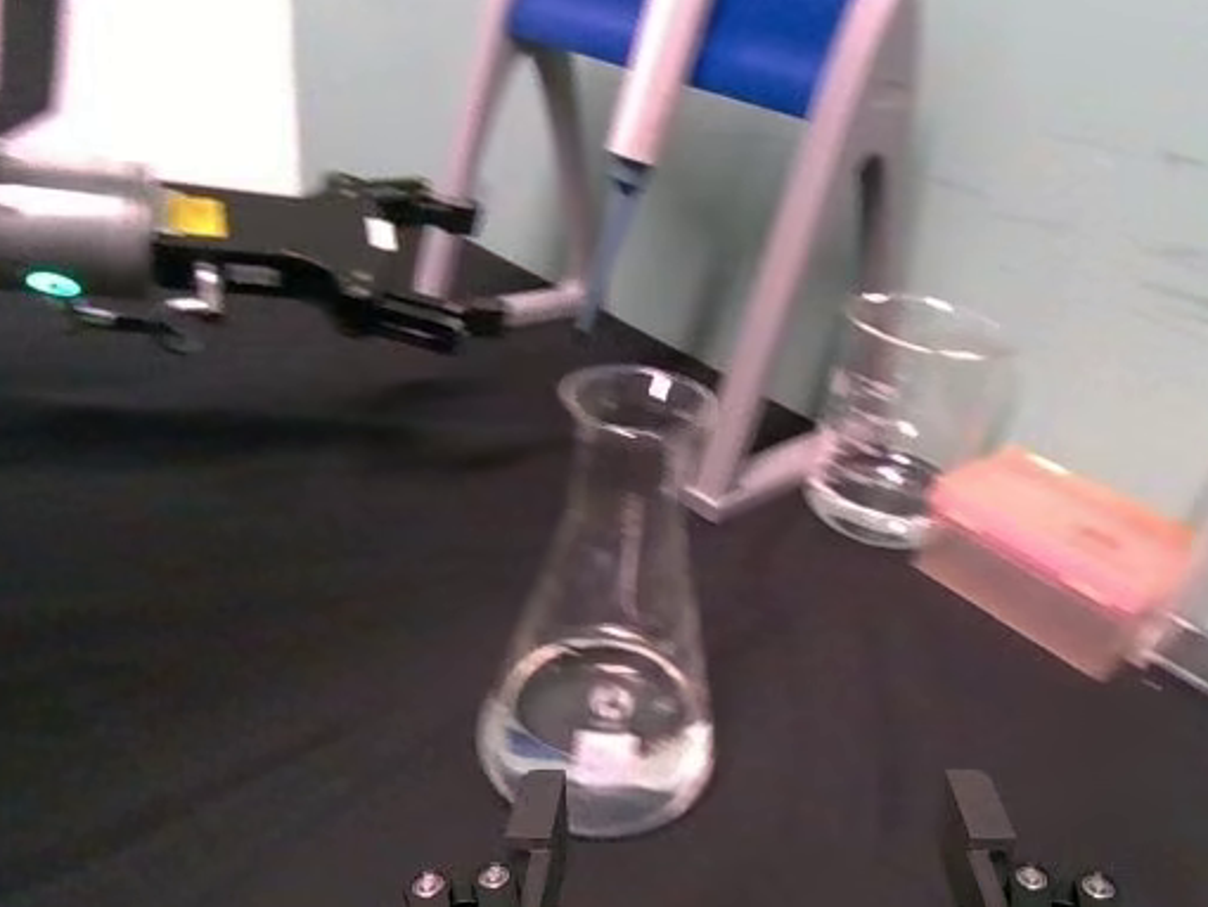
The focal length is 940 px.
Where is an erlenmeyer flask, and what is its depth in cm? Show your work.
Location: (605, 621)
Opposite edges: (595, 368), (595, 837)
Size in pixels = 837 - 368 = 469 px
Real size ≈ 15.7 cm
Distance = focal length · real size / size in pixels = 940 · 15.7 / 469 = 31.5 cm
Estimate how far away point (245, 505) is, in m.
0.448
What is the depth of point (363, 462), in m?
0.499
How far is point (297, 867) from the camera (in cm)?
28.9
